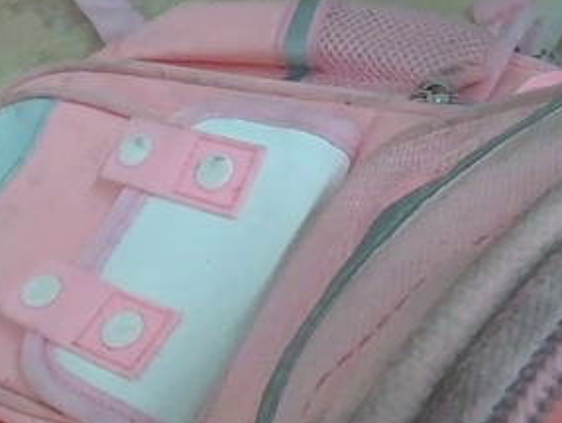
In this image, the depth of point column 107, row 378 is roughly 21.6 cm.
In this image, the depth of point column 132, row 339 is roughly 22.2 cm.
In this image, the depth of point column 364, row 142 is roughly 24.2 cm.
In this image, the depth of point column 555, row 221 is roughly 7.6 cm.
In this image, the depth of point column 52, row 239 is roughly 25.5 cm.
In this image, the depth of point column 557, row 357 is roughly 6.7 cm.
